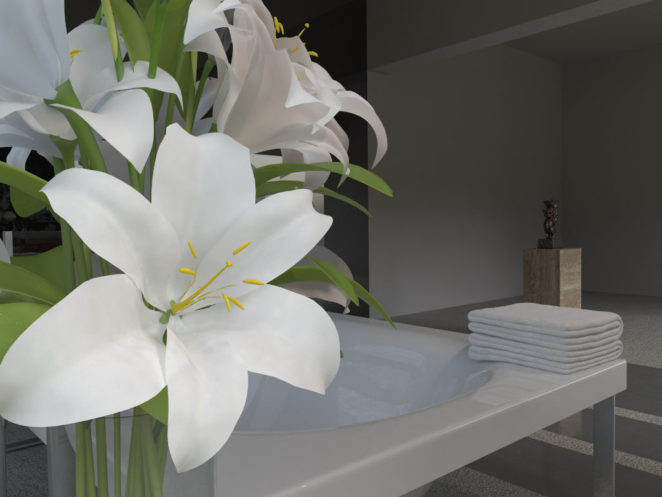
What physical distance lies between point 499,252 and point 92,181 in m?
6.78

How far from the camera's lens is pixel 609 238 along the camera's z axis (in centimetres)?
726

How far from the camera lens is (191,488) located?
0.47 m

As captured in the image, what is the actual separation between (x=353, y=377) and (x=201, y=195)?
1.81 m

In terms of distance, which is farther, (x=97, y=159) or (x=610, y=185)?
(x=610, y=185)

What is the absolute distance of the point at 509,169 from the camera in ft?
22.5

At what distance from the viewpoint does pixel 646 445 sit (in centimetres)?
228

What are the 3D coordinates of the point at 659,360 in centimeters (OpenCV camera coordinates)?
(211, 75, 368)

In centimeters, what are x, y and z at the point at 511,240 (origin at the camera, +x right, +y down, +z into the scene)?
(217, -3, 692)

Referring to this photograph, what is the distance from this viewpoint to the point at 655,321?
5.10 meters

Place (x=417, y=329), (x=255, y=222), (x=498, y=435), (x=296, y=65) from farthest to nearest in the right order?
(x=417, y=329), (x=498, y=435), (x=296, y=65), (x=255, y=222)

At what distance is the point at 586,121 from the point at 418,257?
3.40 metres

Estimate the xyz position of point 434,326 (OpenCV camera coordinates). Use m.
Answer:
(0.90, 0.73, 5.00)

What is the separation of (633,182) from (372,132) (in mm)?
3743

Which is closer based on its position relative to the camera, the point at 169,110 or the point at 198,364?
the point at 198,364

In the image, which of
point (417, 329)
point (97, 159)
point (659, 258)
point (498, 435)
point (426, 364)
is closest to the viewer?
point (97, 159)

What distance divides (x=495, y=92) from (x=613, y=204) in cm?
215

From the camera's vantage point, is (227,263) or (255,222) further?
(255,222)

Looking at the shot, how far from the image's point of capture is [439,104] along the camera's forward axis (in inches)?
235

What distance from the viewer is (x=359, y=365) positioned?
6.88 feet

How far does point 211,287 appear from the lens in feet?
1.29

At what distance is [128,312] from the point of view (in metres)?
0.33

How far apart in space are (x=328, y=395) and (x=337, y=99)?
1838 mm
